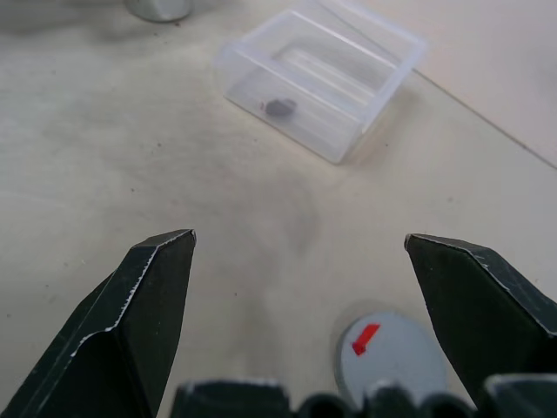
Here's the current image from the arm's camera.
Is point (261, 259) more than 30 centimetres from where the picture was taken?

No

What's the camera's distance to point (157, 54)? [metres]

0.25 metres

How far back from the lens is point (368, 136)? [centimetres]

24 centimetres

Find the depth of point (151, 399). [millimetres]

66 millimetres

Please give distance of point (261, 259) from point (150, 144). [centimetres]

10 centimetres

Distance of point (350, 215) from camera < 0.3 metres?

Yes

